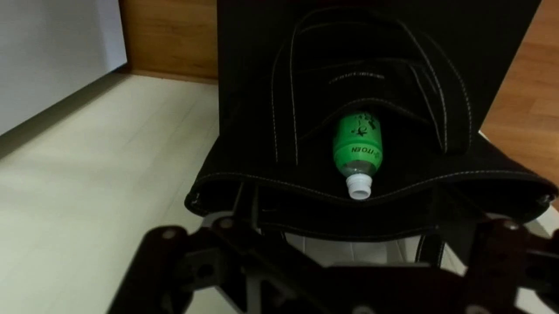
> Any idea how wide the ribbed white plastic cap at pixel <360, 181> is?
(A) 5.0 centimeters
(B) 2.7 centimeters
(B)
